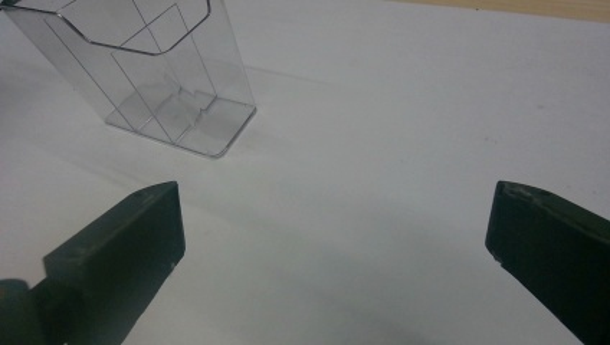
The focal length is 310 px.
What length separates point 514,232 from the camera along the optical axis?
0.08 meters

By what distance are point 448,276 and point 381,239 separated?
38 millimetres

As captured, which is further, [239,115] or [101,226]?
[239,115]

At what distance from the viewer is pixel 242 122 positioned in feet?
0.81

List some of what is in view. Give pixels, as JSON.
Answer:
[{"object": "clear holder", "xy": [135, 68]}]

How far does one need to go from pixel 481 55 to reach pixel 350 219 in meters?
0.19

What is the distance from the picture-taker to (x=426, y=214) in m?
0.18

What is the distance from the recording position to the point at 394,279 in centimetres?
16.2

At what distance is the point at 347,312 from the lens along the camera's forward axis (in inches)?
6.12

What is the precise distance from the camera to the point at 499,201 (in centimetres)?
7.9

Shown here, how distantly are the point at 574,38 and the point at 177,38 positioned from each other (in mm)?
311

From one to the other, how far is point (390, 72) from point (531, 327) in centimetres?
19.6

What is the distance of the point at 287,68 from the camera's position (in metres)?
0.28

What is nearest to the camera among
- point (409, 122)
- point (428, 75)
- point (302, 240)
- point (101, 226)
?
point (101, 226)

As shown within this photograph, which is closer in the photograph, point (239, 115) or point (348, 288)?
point (348, 288)

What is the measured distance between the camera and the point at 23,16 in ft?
0.60

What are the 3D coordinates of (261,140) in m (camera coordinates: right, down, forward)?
(-0.032, -0.024, 0.233)

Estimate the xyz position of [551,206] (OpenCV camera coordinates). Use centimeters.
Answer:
(5.4, 0.8, 6.8)
